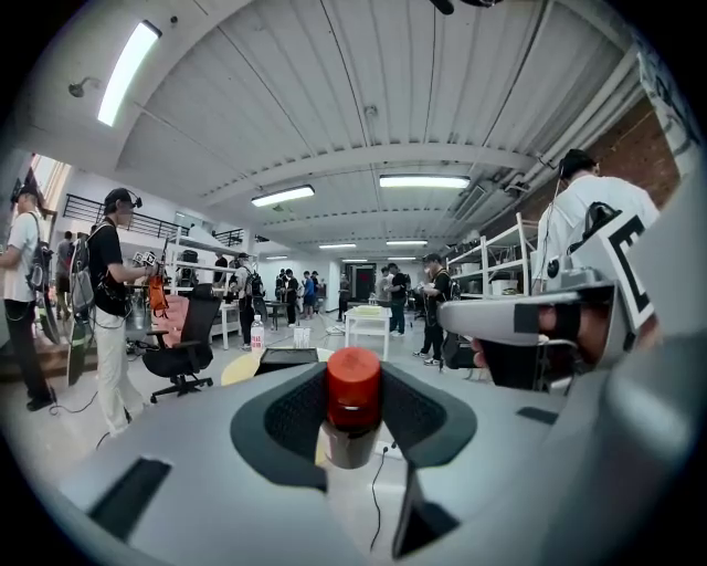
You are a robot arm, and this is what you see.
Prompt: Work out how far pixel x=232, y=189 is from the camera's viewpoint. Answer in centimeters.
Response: 232.5cm

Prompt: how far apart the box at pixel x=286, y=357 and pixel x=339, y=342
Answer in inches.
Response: 108.1in

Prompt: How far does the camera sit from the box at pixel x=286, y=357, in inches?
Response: 25.8in

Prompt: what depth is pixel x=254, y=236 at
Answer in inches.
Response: 161.3in

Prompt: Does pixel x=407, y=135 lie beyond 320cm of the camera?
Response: no

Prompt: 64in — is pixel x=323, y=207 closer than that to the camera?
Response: no

